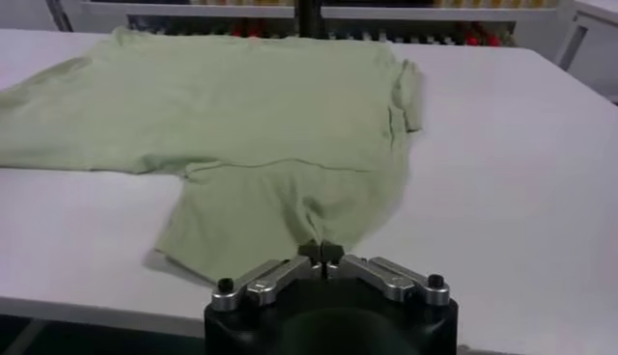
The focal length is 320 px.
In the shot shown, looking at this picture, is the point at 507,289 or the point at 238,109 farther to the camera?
the point at 238,109

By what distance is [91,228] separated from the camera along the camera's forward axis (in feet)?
0.856

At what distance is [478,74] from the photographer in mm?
510

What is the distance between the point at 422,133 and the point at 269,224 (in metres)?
0.218

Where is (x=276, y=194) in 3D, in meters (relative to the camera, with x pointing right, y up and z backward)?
(-0.032, -0.012, -0.288)

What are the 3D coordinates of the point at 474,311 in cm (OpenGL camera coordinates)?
(10.6, -8.5, -20.8)

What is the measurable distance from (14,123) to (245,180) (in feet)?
0.997

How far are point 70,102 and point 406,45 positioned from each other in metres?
0.561

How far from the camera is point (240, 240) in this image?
9.84 inches

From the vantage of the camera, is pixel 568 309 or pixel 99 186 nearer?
pixel 568 309

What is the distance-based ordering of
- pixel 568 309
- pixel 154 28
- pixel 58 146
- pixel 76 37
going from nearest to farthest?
pixel 568 309 → pixel 58 146 → pixel 76 37 → pixel 154 28

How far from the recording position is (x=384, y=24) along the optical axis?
4.788ft

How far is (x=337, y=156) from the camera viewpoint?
33.3 cm

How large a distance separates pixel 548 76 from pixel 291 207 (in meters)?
0.496

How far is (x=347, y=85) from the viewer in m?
0.470

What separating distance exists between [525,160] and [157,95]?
1.527 ft

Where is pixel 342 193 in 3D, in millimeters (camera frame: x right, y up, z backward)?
(27, -11, -291)

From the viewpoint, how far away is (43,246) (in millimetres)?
246

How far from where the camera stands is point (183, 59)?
56.1 centimetres

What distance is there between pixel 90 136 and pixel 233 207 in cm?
21.9

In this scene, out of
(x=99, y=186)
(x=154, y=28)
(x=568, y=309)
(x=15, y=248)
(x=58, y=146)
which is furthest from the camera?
(x=154, y=28)

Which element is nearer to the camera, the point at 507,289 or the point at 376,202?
the point at 507,289

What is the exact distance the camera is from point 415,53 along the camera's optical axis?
58.7 cm
